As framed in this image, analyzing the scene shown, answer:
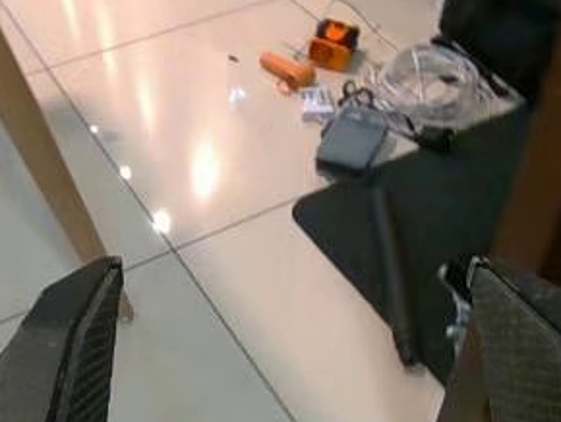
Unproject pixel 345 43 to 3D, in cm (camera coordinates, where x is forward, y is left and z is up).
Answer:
(144.9, -11.7, 31.0)

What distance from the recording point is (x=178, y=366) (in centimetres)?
101.0

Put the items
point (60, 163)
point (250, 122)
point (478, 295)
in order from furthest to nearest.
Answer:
1. point (250, 122)
2. point (60, 163)
3. point (478, 295)

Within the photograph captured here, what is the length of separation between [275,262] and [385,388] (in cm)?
24.4

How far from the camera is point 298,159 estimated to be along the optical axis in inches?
51.13

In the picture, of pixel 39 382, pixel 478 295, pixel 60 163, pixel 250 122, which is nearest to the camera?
pixel 39 382

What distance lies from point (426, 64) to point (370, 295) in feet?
1.779

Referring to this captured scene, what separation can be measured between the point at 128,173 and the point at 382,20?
649mm

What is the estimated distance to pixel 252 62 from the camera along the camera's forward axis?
1.494 metres

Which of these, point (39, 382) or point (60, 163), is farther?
point (60, 163)

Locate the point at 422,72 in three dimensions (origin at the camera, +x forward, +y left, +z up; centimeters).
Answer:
(143.8, -25.5, 25.2)

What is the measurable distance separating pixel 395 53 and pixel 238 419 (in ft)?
2.687

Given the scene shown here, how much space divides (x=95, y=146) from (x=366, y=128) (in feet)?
1.495

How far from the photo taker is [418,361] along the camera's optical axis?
1.010 metres

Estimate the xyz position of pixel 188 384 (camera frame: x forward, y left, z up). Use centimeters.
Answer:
(99.2, 11.7, -21.7)

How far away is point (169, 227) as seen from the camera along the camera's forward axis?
1184mm

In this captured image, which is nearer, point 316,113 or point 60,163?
point 60,163

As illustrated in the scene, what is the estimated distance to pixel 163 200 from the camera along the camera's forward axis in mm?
1225

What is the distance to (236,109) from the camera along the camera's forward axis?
1.391 m

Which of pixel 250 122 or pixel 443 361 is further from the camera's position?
pixel 250 122

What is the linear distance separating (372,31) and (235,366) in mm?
823

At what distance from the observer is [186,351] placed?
3.369ft

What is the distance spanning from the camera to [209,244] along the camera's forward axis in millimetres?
1160
